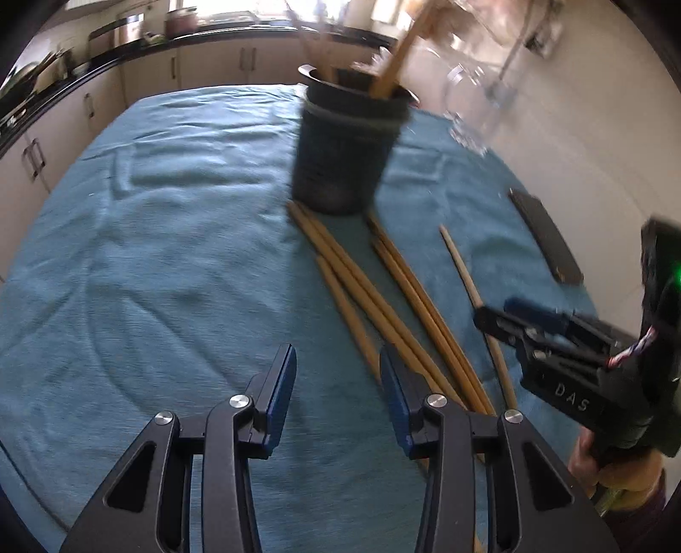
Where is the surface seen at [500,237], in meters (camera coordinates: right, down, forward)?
(0.177, -0.050, 0.246)

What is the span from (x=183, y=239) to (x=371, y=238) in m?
0.141

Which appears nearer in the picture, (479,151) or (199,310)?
(199,310)

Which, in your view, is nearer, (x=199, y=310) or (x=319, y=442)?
(x=319, y=442)

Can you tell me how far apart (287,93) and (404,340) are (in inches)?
16.49

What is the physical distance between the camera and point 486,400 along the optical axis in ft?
0.450

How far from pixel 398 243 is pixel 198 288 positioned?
14.9cm

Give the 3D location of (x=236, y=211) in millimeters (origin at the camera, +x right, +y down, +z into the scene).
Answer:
(-78, -55, 184)

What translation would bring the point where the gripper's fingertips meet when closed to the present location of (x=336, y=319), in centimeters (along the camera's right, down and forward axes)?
(-0.1, -1.3, 2.5)

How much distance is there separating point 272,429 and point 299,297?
0.095 metres

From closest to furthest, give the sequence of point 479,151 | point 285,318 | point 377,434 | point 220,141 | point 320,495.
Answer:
point 320,495, point 377,434, point 285,318, point 220,141, point 479,151

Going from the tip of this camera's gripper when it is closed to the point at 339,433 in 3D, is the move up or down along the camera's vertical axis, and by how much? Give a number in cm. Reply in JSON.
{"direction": "down", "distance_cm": 4.3}

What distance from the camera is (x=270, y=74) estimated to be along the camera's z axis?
3.186 ft

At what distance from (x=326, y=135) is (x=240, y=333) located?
0.130 metres

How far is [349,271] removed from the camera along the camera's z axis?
17.1cm

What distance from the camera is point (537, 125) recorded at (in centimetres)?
37.6

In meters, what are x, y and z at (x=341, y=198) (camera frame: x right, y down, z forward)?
(0.002, -0.063, 0.187)

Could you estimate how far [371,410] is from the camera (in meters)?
0.130

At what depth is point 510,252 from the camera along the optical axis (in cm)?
23.7

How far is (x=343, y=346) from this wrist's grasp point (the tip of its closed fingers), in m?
0.017

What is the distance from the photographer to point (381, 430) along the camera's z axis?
0.125 metres

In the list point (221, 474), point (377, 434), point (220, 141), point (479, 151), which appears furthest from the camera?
point (479, 151)

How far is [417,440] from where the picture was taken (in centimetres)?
6.5

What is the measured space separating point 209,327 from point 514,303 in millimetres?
226

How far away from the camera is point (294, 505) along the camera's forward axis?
3.68 inches

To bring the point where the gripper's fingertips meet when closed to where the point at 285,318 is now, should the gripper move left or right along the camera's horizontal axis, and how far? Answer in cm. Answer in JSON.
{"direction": "left", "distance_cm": 3.1}

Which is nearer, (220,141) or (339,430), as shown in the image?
(339,430)
